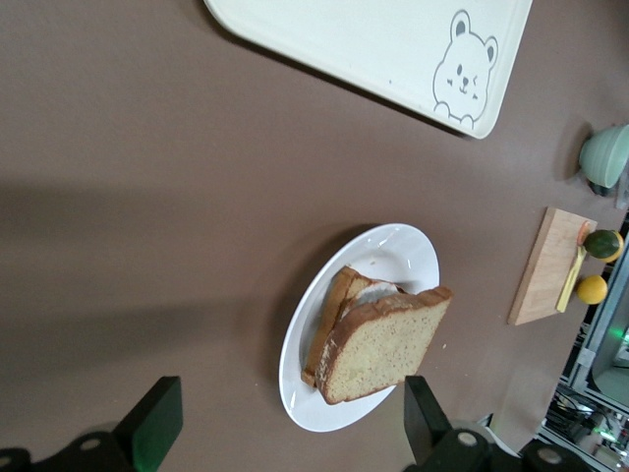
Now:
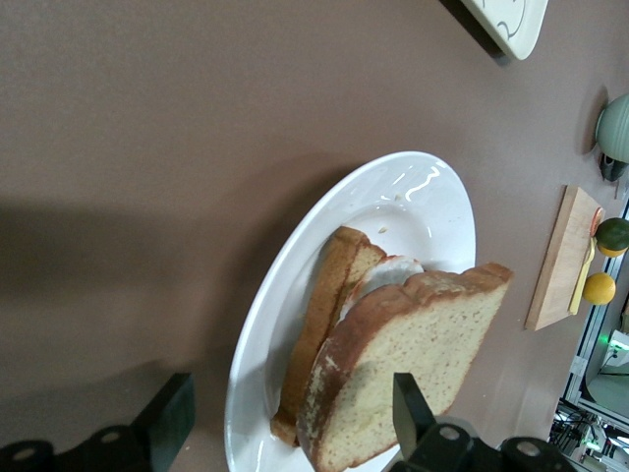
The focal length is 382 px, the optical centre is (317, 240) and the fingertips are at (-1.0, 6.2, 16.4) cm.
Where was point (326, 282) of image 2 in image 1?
[334, 298]
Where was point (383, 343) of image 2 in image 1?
[361, 334]
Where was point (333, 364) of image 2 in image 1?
[334, 343]
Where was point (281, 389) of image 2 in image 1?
[307, 356]
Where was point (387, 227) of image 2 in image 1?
[376, 261]
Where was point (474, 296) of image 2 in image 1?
[420, 309]
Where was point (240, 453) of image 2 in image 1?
[286, 390]
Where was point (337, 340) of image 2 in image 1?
[336, 332]
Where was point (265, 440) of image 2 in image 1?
[298, 383]
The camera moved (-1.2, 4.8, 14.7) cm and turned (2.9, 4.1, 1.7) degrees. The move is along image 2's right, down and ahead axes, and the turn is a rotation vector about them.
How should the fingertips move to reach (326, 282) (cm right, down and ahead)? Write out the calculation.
Same point in image 1: (334, 298)
Lens distortion: small
Without the rotation = (334, 298) rotated by (-2.9, -4.1, -1.7) degrees = (309, 318)
Parallax in y = 318 - 282 = 36 px
Pixels from centre = 318 - 240 = 78 px
Depth = (focal length * move down - pixels from centre * move ahead) / parallax = (382 * 4.8 - 78 * 14.7) / 36 = (1833.6 - 1146.6) / 36 = 687 / 36 = 19.1 cm
Right of the camera = (x - centre x) * depth / focal length = (326 - 317) * 19.1 / 382 = 0.5 cm
Down from the camera = (y - centre y) * depth / focal length = (282 - 240) * 19.1 / 382 = 2.1 cm
From the fingertips = (right, down, depth) - fingertips = (0.5, 2.1, 19.1) - (-1.0, 6.2, 16.4) = (1.5, -4.1, 2.7) cm
If I closed now, would that point be between the fingertips? no
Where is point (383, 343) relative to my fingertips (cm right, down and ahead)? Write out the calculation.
Same point in image 1: (361, 334)
Lens distortion: small
Without the rotation = (361, 334) rotated by (-2.9, -4.1, -1.7) degrees = (337, 353)
Parallax in x = 337 - 383 = -46 px
Pixels from centre = 337 - 317 = 20 px
Depth = (focal length * move right - pixels from centre * move ahead) / parallax = (382 * (-1.2) - 20 * 14.7) / (-46) = (-458.4 - 294) / (-46) = -752.4 / (-46) = 16.4 cm
Right of the camera = (x - centre x) * depth / focal length = (383 - 317) * 16.4 / 382 = 2.8 cm
Down from the camera = (y - centre y) * depth / focal length = (343 - 240) * 16.4 / 382 = 4.4 cm
From the fingertips = (right, down, depth) - fingertips = (2.8, 4.4, 16.4) - (-1.0, 6.2, 16.4) = (3.8, -1.8, 0.0) cm
If I closed now, would that point be between the fingertips? maybe
